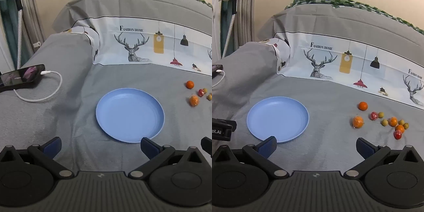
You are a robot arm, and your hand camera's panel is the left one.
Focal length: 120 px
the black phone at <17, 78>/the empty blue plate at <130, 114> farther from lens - the empty blue plate
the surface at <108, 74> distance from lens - 0.51 m
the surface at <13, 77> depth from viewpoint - 0.22 m
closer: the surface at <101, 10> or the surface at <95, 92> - the surface at <95, 92>
